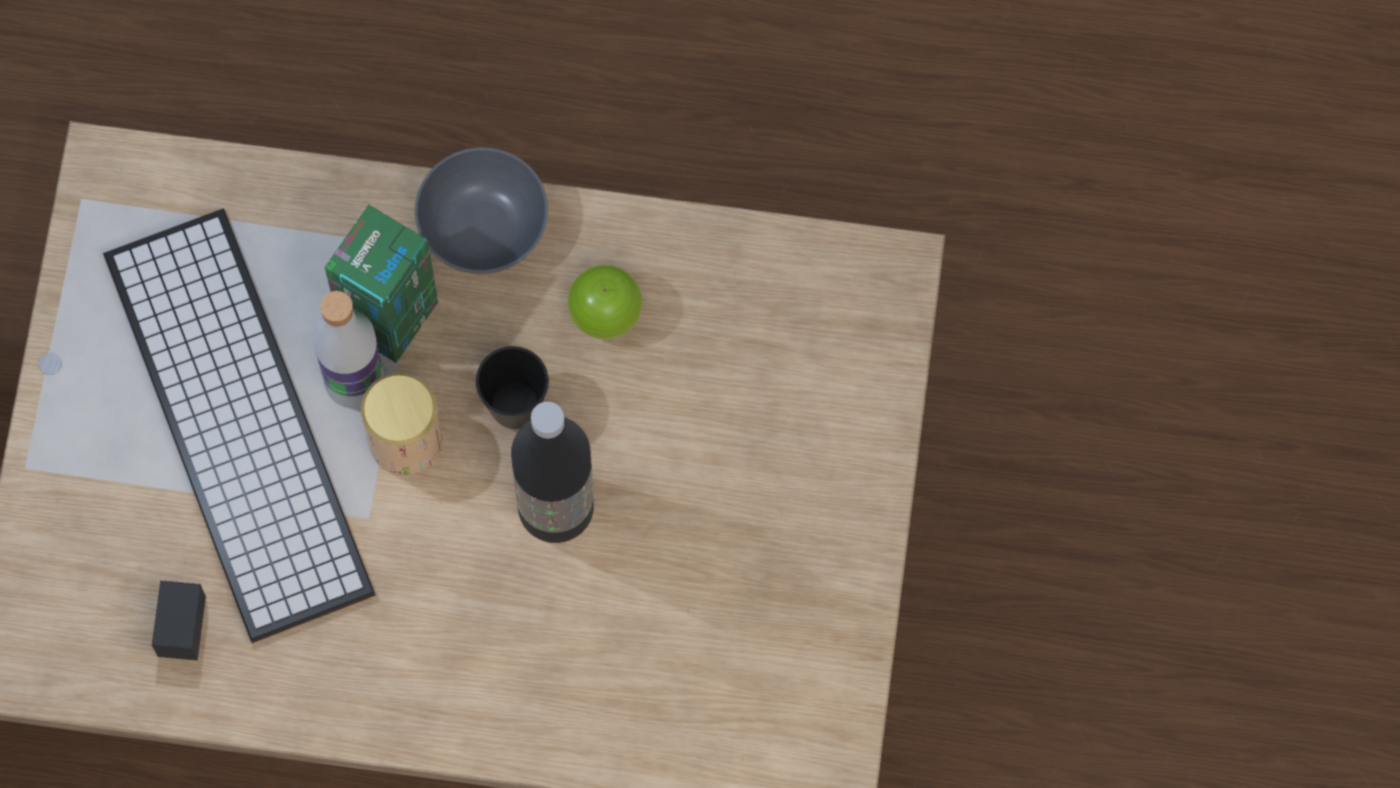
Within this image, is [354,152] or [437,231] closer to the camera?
[437,231]

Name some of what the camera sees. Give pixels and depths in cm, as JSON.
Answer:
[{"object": "bottle", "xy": [552, 475], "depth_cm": 369.2}, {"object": "bowl", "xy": [481, 210], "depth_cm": 398.7}]

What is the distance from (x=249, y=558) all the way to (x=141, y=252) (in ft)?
1.11

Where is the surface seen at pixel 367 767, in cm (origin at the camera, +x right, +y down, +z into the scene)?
(-32.5, 36.5, 383.5)

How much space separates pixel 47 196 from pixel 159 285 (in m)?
1.00

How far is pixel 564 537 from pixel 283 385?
32.2 cm

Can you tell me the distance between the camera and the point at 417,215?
3.94m

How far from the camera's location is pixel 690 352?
394.8 centimetres

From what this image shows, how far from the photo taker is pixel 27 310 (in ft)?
15.93

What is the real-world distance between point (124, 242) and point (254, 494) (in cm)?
30.6

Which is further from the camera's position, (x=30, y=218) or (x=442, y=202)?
(x=30, y=218)

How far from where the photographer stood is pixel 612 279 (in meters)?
3.90

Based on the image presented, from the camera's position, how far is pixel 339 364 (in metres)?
3.79

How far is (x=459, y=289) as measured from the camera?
13.012 feet

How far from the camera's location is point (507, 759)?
382.2 cm

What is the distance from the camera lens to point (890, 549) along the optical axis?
3.89 m

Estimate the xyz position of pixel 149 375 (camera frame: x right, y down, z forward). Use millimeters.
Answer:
(-550, -18, 3923)
